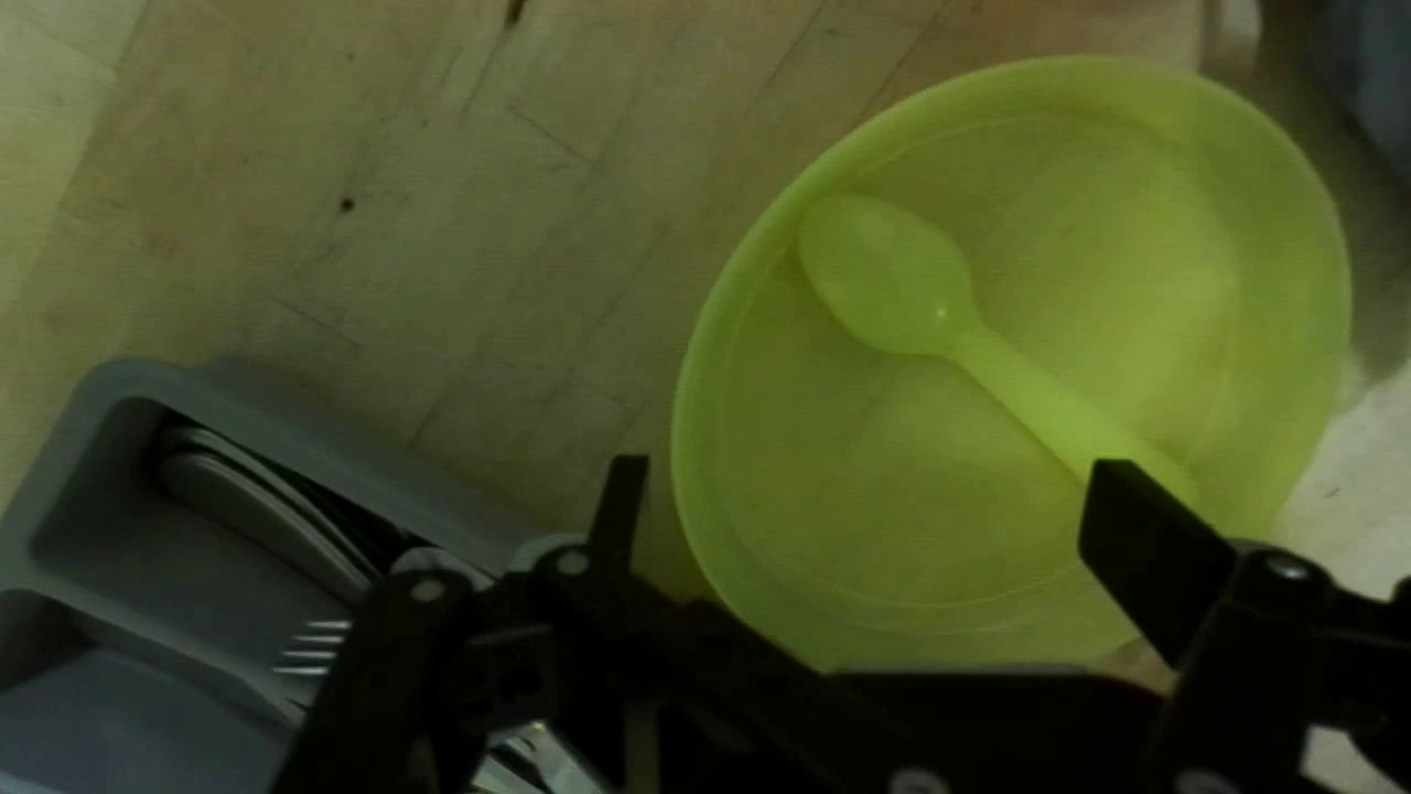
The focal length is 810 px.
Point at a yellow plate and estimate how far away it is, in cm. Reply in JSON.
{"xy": [1156, 243], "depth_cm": 22.2}
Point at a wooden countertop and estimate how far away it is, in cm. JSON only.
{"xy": [495, 222], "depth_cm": 19.8}
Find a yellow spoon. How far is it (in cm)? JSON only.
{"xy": [981, 347], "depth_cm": 22.9}
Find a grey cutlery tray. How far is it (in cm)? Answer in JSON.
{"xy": [343, 453], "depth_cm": 17.8}
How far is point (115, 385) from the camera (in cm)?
16.0
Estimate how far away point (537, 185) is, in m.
0.195
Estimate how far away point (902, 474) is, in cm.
24.5
